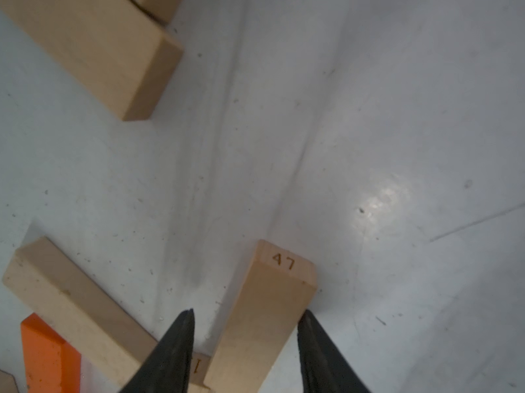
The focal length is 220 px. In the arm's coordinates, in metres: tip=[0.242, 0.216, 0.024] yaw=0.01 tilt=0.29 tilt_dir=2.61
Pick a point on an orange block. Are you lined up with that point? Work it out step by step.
Orange block: at (52, 359)
Where the gripper would land: (247, 322)
Gap right in the picture ≈ -0.120 m
Gap up in the picture ≈ -0.053 m
Picture right, in the arm's axes = (cos(yaw), sin(yaw)) = (cos(0.01), sin(0.01)) = (1.000, 0.010)
Picture up, in the arm's axes = (-sin(yaw), cos(yaw)) = (-0.010, 1.000)
Move = gap right * picture right + gap up * picture up = -0.120 * (1.000, 0.010) + (-0.053) * (-0.010, 1.000) = (-0.119, -0.054) m
Goal = tip + move = (0.242, 0.216) + (-0.119, -0.054) = (0.123, 0.162) m
Length of the move = sqrt((-0.119)^2 + (-0.054)^2) = 0.131 m
Lined up (within 0.02 m)? 0.131 >= 0.02, so no
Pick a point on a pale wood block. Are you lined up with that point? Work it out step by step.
Pale wood block: at (279, 285)
Where the gripper would land: (247, 322)
Gap right in the picture ≈ 0.013 m
Gap up in the picture ≈ 0.023 m
Picture right, in the arm's axes = (cos(yaw), sin(yaw)) = (cos(0.01), sin(0.01)) = (1.000, 0.010)
Picture up, in the arm's axes = (-sin(yaw), cos(yaw)) = (-0.010, 1.000)
Move = gap right * picture right + gap up * picture up = 0.013 * (1.000, 0.010) + 0.023 * (-0.010, 1.000) = (0.013, 0.023) m
Goal = tip + move = (0.242, 0.216) + (0.013, 0.023) = (0.255, 0.239) m
Length of the move = sqrt(0.013^2 + 0.023^2) = 0.026 m
Lined up (within 0.02 m)? 0.026 >= 0.02, so no
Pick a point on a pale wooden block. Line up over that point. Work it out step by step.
Pale wooden block: at (43, 277)
Where the gripper would land: (247, 322)
Gap right in the picture ≈ -0.103 m
Gap up in the picture ≈ 0.006 m
Picture right, in the arm's axes = (cos(yaw), sin(yaw)) = (cos(0.01), sin(0.01)) = (1.000, 0.010)
Picture up, in the arm's axes = (-sin(yaw), cos(yaw)) = (-0.010, 1.000)
Move = gap right * picture right + gap up * picture up = -0.103 * (1.000, 0.010) + 0.006 * (-0.010, 1.000) = (-0.103, 0.005) m
Goal = tip + move = (0.242, 0.216) + (-0.103, 0.005) = (0.139, 0.221) m
Length of the move = sqrt((-0.103)^2 + 0.005^2) = 0.103 m
Already lined up (within 0.02 m)? 0.103 >= 0.02, so no
